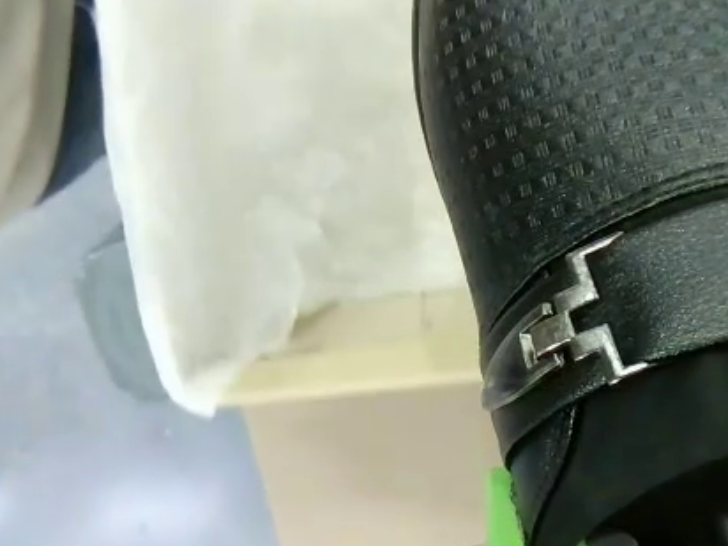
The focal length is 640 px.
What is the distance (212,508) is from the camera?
1.523 meters

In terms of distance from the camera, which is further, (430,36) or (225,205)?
(225,205)

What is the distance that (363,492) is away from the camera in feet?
1.363

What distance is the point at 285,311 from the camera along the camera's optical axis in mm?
305

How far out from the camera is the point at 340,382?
0.266 m

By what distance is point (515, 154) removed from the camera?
0.116 meters

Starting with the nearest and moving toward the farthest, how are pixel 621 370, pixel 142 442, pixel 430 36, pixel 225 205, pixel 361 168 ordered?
pixel 621 370 < pixel 430 36 < pixel 225 205 < pixel 361 168 < pixel 142 442

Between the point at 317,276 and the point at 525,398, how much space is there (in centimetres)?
25.6

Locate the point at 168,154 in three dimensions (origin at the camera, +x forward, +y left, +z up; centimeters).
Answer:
(26.1, 8.3, 5.1)

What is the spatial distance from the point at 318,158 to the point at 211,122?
0.068 meters

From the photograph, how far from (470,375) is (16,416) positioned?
63.84 inches

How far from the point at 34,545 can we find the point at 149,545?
16.79 inches

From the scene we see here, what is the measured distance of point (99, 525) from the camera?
1.591 metres

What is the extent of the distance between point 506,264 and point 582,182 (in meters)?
0.023

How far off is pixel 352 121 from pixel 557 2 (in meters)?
0.243

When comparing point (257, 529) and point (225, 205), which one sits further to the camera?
point (257, 529)

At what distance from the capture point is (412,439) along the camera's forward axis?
1.315ft

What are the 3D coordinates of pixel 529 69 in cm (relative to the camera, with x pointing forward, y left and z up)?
(11.2, -3.0, 3.8)

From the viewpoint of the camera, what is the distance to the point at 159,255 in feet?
0.845

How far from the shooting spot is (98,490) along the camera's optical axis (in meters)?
1.553

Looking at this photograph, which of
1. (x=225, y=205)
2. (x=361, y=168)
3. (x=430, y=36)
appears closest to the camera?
(x=430, y=36)

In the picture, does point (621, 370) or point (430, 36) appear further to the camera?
point (430, 36)

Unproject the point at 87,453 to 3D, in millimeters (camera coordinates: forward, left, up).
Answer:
(1520, 727, -447)
